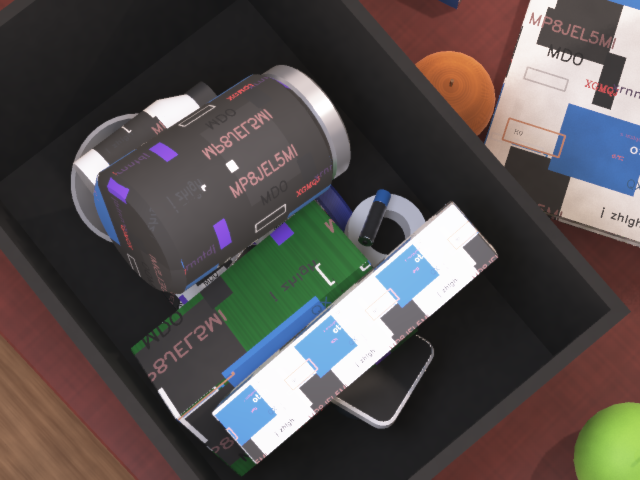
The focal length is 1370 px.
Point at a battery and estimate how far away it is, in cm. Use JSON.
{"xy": [374, 218], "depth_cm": 92.9}
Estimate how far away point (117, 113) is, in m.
1.044
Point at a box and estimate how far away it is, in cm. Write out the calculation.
Pixel: (354, 331)
Endpoints: (233, 437), (475, 227)
Span in pixels = √((475 - 233)² + (437 - 227)²) = 320 px
Actual span ≈ 18.5 cm
Distance = focal length · actual span / span in pixels = 1370 · 18.5 / 320 = 79.2 cm
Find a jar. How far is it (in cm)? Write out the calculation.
Pixel: (222, 177)
Endpoints: (117, 248), (332, 104)
Span in pixels = √((332 - 117)² + (248 - 104)²) = 259 px
Actual span ≈ 15.5 cm
Distance = focal length · actual span / span in pixels = 1370 · 15.5 / 259 = 82.0 cm
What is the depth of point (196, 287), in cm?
94.7
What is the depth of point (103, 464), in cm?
161.5
